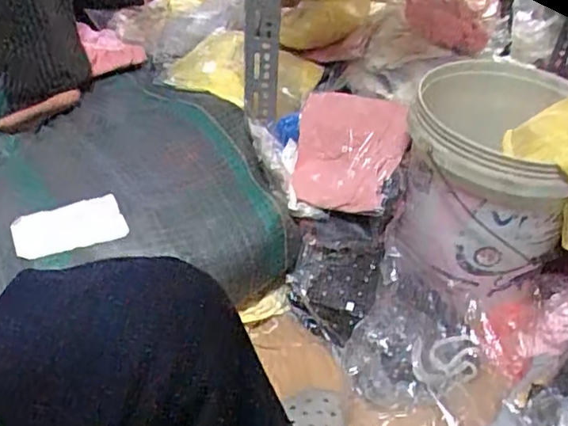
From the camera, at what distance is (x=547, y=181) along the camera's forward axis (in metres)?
0.79

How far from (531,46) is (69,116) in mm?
1584

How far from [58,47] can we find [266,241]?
0.57 m

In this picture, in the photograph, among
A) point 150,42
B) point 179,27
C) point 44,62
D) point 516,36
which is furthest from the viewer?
point 516,36

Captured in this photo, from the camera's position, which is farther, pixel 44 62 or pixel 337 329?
pixel 44 62

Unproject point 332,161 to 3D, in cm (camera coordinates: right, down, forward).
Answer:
(8.9, -9.5, 109.0)

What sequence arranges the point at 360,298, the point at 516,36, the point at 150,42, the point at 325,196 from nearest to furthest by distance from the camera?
the point at 360,298 → the point at 325,196 → the point at 150,42 → the point at 516,36

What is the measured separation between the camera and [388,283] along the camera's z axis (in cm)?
78.9

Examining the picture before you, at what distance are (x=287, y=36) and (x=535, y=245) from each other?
672mm

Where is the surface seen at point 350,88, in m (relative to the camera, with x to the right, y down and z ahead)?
(0.141, -0.264, 1.254)

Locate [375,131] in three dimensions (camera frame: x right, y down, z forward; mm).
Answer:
(160, -143, 1041)

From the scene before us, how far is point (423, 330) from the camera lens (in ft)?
2.73

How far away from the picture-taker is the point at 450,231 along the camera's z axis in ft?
2.95

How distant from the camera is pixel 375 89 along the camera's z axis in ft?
4.01

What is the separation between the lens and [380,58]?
1180 mm

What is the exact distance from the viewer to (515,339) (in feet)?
3.02

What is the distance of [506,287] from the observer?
94.4 cm

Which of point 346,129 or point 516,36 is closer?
point 346,129

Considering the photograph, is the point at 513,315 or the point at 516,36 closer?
the point at 513,315

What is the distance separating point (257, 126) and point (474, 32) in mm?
480

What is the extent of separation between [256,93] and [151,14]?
1.757 feet

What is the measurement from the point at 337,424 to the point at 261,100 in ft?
1.99

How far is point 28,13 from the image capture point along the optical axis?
1135mm
